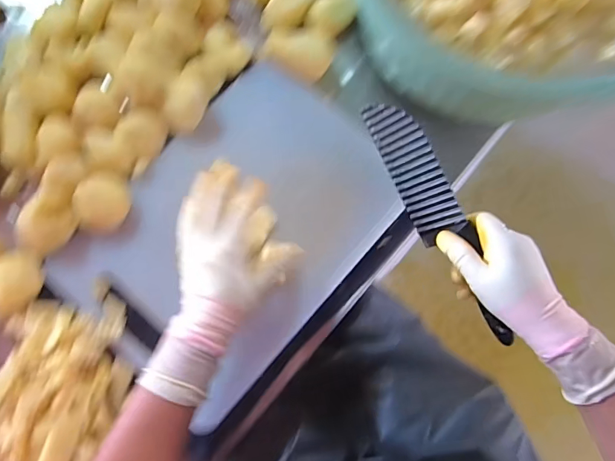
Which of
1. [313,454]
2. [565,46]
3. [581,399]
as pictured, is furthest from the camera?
[313,454]

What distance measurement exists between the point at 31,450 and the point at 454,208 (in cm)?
48.5

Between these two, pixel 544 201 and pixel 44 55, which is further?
pixel 544 201

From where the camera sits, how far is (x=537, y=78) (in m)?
0.394

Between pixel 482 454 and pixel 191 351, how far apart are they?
29.0 centimetres

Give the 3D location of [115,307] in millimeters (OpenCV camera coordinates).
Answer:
(-217, 88, 473)

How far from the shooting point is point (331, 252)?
0.495 meters

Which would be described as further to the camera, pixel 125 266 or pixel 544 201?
pixel 544 201

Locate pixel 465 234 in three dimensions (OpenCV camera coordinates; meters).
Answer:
(0.147, 0.004, 0.389)

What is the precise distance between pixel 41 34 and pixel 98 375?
0.419 metres

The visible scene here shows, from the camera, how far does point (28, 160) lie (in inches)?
19.74

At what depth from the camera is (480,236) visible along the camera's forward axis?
0.382 m

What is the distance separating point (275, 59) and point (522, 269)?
386 millimetres

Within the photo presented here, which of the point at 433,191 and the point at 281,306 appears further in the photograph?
the point at 281,306

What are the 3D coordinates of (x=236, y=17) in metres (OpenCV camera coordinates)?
(-0.099, -0.297, 0.578)

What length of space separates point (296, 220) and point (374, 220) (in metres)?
0.093

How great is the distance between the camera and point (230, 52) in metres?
0.534

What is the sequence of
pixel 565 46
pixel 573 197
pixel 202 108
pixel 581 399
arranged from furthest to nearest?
pixel 573 197, pixel 202 108, pixel 565 46, pixel 581 399

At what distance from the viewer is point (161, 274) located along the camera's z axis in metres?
0.495

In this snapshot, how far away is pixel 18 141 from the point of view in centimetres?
49.3

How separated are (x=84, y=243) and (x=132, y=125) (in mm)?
151

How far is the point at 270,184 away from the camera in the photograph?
1.668ft

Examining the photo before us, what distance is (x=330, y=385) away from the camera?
1.598 ft
